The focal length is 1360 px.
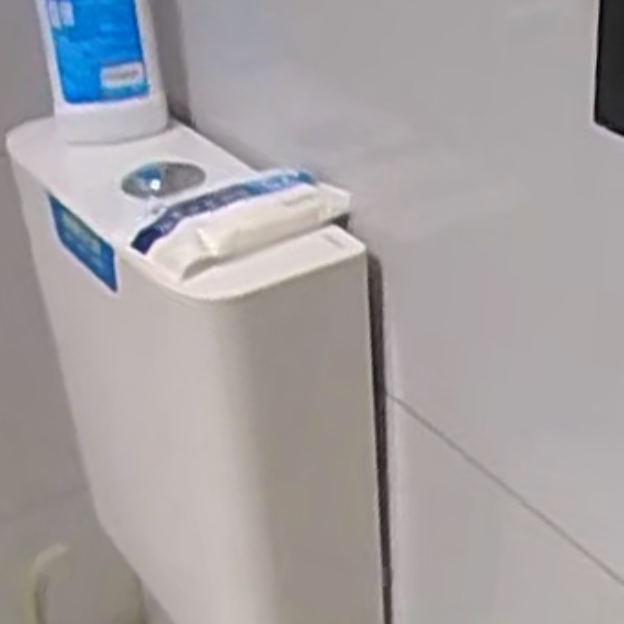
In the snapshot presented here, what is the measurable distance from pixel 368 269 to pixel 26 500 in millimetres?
724

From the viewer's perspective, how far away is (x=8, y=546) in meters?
1.502

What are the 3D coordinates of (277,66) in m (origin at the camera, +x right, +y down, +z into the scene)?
(-0.026, -0.186, 1.027)

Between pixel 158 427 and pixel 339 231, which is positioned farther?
pixel 158 427

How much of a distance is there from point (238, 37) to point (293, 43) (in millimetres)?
60

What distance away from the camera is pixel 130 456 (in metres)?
1.063

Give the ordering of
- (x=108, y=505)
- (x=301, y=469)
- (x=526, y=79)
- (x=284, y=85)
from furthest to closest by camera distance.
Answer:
(x=108, y=505), (x=284, y=85), (x=301, y=469), (x=526, y=79)

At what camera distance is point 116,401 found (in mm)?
1051

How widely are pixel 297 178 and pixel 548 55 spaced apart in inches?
7.96

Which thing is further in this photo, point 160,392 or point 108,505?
point 108,505

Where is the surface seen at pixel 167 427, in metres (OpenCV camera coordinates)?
(-0.104, 0.083, 1.003)

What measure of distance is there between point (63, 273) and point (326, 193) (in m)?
0.246

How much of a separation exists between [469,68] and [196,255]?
0.214m

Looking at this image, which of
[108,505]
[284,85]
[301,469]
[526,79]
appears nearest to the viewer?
[526,79]

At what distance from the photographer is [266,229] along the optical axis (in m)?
0.863

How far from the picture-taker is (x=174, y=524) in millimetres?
1042

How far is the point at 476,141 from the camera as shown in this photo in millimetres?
930

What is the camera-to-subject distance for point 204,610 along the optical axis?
41.05 inches

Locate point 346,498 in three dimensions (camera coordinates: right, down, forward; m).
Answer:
(0.025, 0.130, 0.956)

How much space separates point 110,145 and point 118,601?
2.385 ft

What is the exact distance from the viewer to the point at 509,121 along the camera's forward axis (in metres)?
0.892

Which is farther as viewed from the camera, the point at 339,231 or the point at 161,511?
the point at 161,511

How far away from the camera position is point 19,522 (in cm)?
149.0
